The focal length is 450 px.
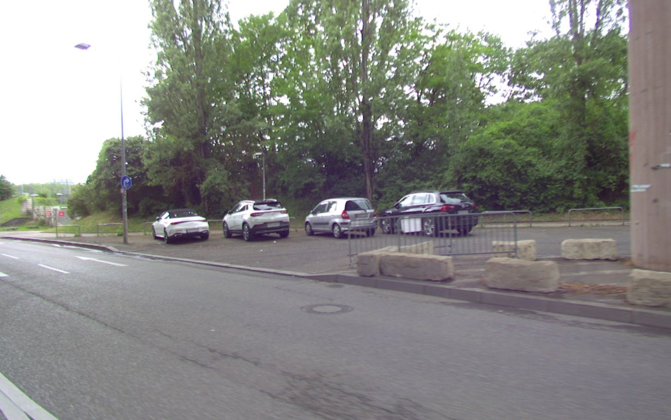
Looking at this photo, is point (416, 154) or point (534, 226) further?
point (416, 154)

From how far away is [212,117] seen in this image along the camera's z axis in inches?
1148

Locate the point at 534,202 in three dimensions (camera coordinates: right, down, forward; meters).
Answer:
(10.50, -0.39, 24.04)

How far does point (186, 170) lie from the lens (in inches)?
1197

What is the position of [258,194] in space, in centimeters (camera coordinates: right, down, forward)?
(-555, -105, 3237)

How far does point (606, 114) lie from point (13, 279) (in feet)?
82.9

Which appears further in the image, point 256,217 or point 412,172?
point 412,172

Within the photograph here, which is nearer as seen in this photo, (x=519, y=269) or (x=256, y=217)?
(x=519, y=269)

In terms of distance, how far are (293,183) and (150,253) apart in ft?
37.8

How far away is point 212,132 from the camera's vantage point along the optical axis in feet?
95.0

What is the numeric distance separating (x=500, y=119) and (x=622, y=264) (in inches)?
790

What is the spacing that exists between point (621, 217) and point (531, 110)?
30.5 ft

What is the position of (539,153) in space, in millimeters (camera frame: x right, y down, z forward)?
(11525, -3127, 25721)

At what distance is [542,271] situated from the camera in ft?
23.5

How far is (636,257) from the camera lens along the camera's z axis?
9.75m

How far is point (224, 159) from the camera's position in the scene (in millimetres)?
30653

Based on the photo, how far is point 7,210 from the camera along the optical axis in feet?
166

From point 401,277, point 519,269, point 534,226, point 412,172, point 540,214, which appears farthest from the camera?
point 412,172

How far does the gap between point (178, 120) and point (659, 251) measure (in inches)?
1154

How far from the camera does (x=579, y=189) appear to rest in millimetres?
23176

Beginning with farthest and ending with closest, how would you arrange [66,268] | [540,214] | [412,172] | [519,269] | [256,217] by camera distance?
[412,172], [540,214], [256,217], [66,268], [519,269]

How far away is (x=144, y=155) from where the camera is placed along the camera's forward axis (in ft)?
93.3

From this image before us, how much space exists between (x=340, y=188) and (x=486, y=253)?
1753 centimetres
